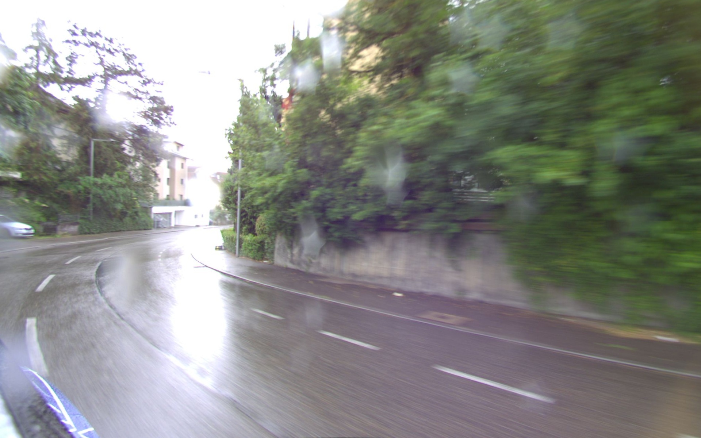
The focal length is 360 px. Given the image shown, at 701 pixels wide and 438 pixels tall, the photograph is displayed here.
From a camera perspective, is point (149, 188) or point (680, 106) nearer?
point (680, 106)

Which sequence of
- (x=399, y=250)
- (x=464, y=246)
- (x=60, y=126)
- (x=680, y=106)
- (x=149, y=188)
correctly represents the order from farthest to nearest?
1. (x=149, y=188)
2. (x=60, y=126)
3. (x=399, y=250)
4. (x=464, y=246)
5. (x=680, y=106)

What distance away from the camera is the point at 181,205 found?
62.1m

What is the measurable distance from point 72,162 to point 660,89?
39.7 meters

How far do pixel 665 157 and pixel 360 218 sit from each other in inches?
246

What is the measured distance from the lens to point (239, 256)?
1538 centimetres

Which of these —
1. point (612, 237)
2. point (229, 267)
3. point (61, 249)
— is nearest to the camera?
point (612, 237)

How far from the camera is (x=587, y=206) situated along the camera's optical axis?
561 centimetres

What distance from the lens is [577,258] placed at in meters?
5.68

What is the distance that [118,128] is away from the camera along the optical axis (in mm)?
43003

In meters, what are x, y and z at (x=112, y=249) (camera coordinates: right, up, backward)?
(-11.62, -1.52, -18.20)

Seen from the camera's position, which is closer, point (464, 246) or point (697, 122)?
point (697, 122)

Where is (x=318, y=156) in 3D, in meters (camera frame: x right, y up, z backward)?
(-0.76, 1.73, -10.57)

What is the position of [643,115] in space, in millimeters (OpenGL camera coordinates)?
(3661, 1219, -4476)

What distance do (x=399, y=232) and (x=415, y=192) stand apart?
38.0 inches

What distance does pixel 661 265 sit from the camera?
500 centimetres

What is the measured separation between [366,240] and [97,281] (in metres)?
6.75

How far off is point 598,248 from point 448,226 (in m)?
2.50

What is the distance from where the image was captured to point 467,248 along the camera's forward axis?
7193mm

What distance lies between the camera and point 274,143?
1072 centimetres

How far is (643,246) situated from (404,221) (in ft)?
14.4

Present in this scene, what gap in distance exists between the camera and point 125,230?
3380 cm

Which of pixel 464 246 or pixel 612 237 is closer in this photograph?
pixel 612 237
